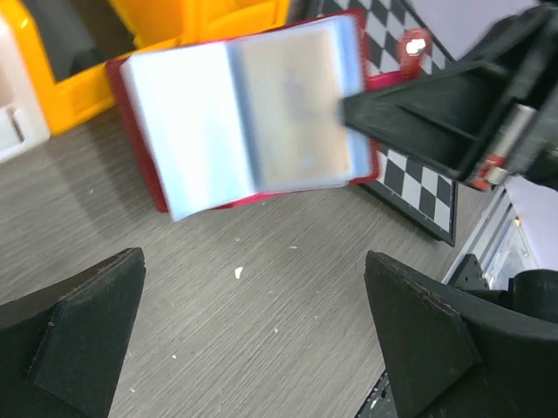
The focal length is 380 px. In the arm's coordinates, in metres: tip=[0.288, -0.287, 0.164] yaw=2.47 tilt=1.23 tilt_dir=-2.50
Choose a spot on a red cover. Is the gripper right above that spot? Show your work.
Red cover: at (145, 163)
Where the gripper would land: (134, 282)
Error right in the image: about -0.015 m (measured in the arm's xy plane; from this camera angle, the point appears right of the landing spot)
Error up in the image: about 0.070 m
Image right, in the arm's axes = (cos(yaw), sin(yaw)) = (cos(2.47), sin(2.47)) = (-0.783, 0.622)
Image up, in the arm's axes = (-sin(yaw), cos(yaw)) = (-0.622, -0.783)
Move = error right * image right + error up * image up = -0.015 * (-0.783, 0.622) + 0.070 * (-0.622, -0.783) = (-0.032, -0.064) m
Target = tip + move = (0.288, -0.287) + (-0.032, -0.064) = (0.256, -0.351) m
Length of the move = sqrt((-0.032)^2 + (-0.064)^2) = 0.072 m
Lined up (within 0.02 m)? 0.072 >= 0.02, so no
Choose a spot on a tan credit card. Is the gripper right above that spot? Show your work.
Tan credit card: at (289, 58)
Where the gripper would land: (134, 282)
Error right in the image: about 0.039 m
Error up in the image: about 0.122 m
Image right, in the arm's axes = (cos(yaw), sin(yaw)) = (cos(2.47), sin(2.47)) = (-0.783, 0.622)
Image up, in the arm's axes = (-sin(yaw), cos(yaw)) = (-0.622, -0.783)
Move = error right * image right + error up * image up = 0.039 * (-0.783, 0.622) + 0.122 * (-0.622, -0.783) = (-0.106, -0.071) m
Target = tip + move = (0.288, -0.287) + (-0.106, -0.071) = (0.182, -0.358) m
Length of the move = sqrt((-0.106)^2 + (-0.071)^2) = 0.128 m
Lined up (within 0.02 m)? 0.128 >= 0.02, so no
